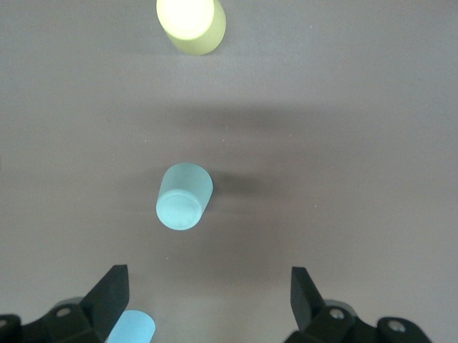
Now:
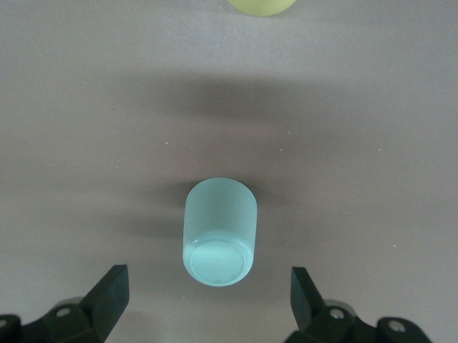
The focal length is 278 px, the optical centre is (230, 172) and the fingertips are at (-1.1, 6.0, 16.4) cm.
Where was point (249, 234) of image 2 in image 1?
[201, 195]
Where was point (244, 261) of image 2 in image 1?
[195, 211]
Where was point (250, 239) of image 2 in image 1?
[201, 198]
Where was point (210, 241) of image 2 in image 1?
[172, 196]
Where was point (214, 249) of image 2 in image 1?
[175, 202]
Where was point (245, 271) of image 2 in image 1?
[197, 218]
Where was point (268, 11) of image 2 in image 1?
[201, 51]
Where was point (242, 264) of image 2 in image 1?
[194, 212]
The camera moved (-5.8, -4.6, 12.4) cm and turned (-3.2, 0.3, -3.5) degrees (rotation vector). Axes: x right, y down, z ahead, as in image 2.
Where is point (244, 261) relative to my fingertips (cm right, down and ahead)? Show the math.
Match in image 1: (195, 211)
Lens distortion: small
With the camera's turn undone = (195, 211) rotated by (3.2, -0.3, 3.5) degrees = (192, 193)
Parallax in y = 193 − 261 = -68 px
Pixels from centre = 193 − 172 = 21 px
Depth = (focal length × move down − pixels from centre × move ahead) ÷ parallax = (278 × (-4.6) − 21 × 12.4) ÷ (-68) = (-1278.8 − 260.4) ÷ (-68) = -1539.2 ÷ (-68) = 22.6 cm
Right of the camera = (x − centre x) × depth ÷ focal length = (244 − 230) × 22.6 ÷ 278 = 1.1 cm
Down from the camera = (y − centre y) × depth ÷ focal length = (261 − 172) × 22.6 ÷ 278 = 7.2 cm
From the fingertips = (right, down, depth) − fingertips = (1.1, 7.2, 22.6) − (-1.1, 6.0, 16.4) = (2.2, 1.2, 6.2) cm
Between the fingers? no
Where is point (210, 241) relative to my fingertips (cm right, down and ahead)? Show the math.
Match in image 1: (172, 196)
Lens distortion: small
With the camera's turn undone = (172, 196) rotated by (3.2, -0.3, 3.5) degrees = (170, 177)
Parallax in y = 177 − 241 = -64 px
Pixels from centre = 177 − 172 = 5 px
Depth = (focal length × move down − pixels from centre × move ahead) ÷ parallax = (278 × (-4.6) − 5 × 12.4) ÷ (-64) = (-1278.8 − 62) ÷ (-64) = -1340.8 ÷ (-64) = 20.9 cm
Right of the camera = (x − centre x) × depth ÷ focal length = (210 − 230) × 20.9 ÷ 278 = -1.5 cm
Down from the camera = (y − centre y) × depth ÷ focal length = (241 − 172) × 20.9 ÷ 278 = 5.2 cm
From the fingertips = (right, down, depth) − fingertips = (-1.5, 5.2, 20.9) − (-1.1, 6.0, 16.4) = (-0.4, -0.8, 4.5) cm
Between the fingers? no
